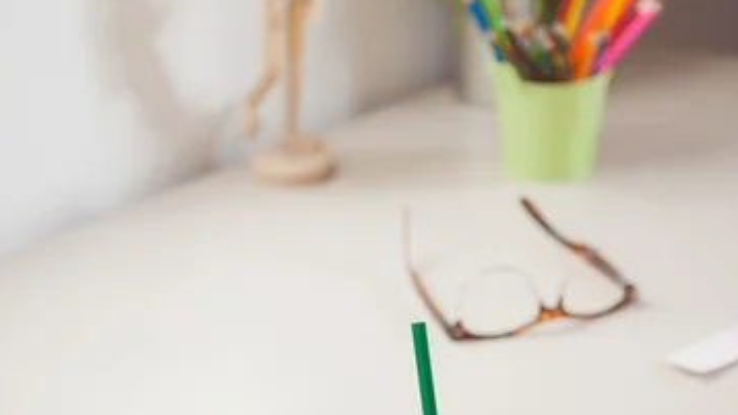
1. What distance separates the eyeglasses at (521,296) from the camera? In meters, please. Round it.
1.14 meters
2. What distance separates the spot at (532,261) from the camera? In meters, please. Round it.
1.19 meters
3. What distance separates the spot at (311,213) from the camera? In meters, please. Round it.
1.28 meters
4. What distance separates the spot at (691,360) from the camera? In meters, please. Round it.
1.06 meters
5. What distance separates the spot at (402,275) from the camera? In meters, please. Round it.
1.17 meters
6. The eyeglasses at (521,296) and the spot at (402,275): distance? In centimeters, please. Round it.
7 centimeters
